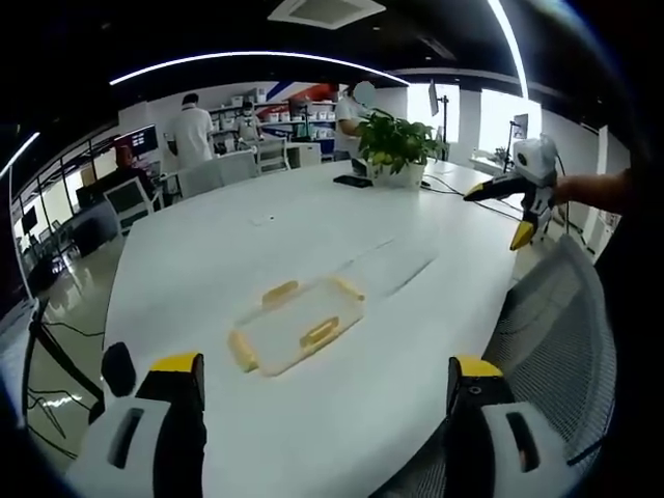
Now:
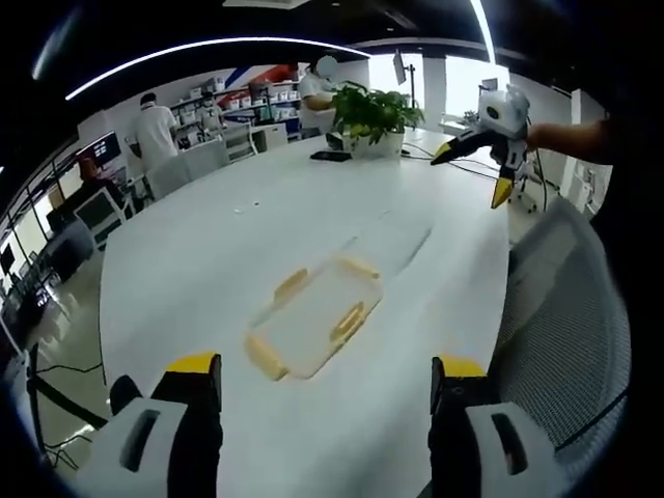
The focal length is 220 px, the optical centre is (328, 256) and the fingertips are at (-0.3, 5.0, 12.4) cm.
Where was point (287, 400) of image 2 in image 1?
[251, 391]
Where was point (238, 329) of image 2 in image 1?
[225, 324]
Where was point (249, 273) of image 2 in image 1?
[248, 278]
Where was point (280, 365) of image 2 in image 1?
[252, 359]
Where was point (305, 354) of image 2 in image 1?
[277, 355]
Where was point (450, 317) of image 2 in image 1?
[427, 345]
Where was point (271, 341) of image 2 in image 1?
[252, 338]
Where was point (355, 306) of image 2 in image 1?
[329, 320]
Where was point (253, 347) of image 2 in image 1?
[235, 340]
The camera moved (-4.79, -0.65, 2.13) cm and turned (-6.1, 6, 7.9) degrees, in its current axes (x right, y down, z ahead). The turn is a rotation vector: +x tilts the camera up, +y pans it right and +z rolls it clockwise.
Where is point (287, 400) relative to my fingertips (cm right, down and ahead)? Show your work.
In image 1: (251, 391)
Lens distortion: too large to triangulate
Estimated depth: about 19.5 cm
Right of the camera: about -4.3 cm
Down from the camera: about 15.4 cm
From the fingertips = (right, down, depth) - fingertips = (-4.3, 15.4, 19.5) - (-0.3, 5.0, 12.4) = (-4.0, 10.4, 7.1) cm
Between the fingers? no
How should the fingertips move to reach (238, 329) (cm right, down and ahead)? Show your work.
In image 1: (225, 324)
Lens distortion: large, but it has little effect on this depth
Corrected for the turn = (225, 324) rotated by (6.1, -6, -7.9) degrees = (208, 317)
Shift in x = 208 - 238 = -30 px
Pixels from centre = 208 - 328 = -120 px
Depth = (focal length * move right - pixels from centre * move ahead) / shift = (220 * (-4.79) - (-120) * 2.13) / (-30) = (-1053.8 - (-255.6)) / (-30) = -798.2 / (-30) = 26.6 cm
Right of the camera: about -12.1 cm
Down from the camera: about 9.7 cm
From the fingertips = (right, down, depth) - fingertips = (-12.1, 9.7, 26.6) - (-0.3, 5.0, 12.4) = (-11.8, 4.7, 14.2) cm
Between the fingers? no
